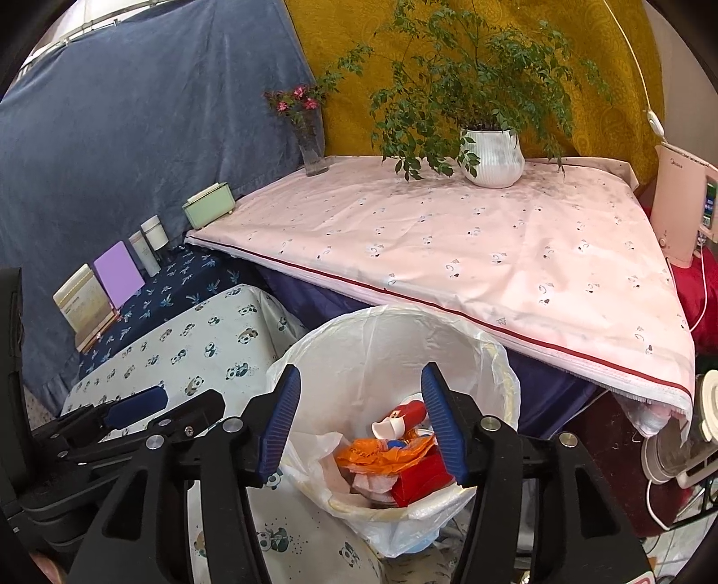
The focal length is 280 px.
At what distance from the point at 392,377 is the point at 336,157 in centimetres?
108.5

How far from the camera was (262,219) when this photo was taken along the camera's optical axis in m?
0.743

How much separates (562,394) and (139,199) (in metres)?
1.434

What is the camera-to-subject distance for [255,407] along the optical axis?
0.086 m

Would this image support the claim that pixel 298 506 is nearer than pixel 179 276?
Yes

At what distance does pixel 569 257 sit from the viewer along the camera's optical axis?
0.309m

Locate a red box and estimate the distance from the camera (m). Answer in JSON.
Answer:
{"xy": [419, 483], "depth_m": 0.284}

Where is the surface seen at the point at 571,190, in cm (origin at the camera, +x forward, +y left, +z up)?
(46.7, -48.7, 25.7)

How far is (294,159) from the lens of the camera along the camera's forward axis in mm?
1166

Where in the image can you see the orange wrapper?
(382, 454)

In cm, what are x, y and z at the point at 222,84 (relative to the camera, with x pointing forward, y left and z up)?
(76.6, 56.4, 88.8)

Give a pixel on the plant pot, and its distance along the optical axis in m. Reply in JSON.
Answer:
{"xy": [493, 157], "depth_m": 0.484}

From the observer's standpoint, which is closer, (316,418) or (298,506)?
(298,506)

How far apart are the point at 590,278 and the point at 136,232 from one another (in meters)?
1.296

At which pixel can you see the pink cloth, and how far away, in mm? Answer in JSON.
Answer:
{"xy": [448, 251], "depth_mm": 381}

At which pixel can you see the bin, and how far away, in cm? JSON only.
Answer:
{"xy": [502, 373], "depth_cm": 23.7}

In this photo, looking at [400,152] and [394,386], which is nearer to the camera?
[394,386]

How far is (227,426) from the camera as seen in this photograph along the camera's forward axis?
7.2 centimetres

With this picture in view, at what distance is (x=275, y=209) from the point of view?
0.788 metres

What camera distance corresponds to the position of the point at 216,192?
33.17 inches

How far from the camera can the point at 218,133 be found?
871 millimetres

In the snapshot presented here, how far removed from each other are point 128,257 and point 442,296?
1120 mm
